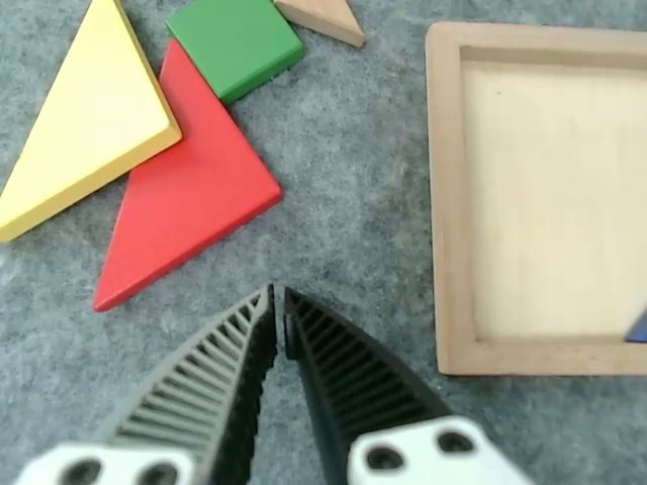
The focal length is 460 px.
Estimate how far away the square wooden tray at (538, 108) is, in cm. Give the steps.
Real size ≈ 12.3 cm
Opposite edges: (536, 27), (536, 374)
Apparent size = 374 - 27 = 347 px
Depth = focal length * real size / apparent size = 460 * 12.3 / 347 = 16.3 cm
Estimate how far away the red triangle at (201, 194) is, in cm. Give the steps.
Real size ≈ 4.4 cm
Opposite edges: (131, 173), (261, 212)
Apparent size = sqrt((261 - 131)^2 + (212 - 173)^2) = 136 px
Depth = focal length * real size / apparent size = 460 * 4.4 / 136 = 14.9 cm
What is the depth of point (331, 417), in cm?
8.6
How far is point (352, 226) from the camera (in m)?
0.15
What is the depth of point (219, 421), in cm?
8.4
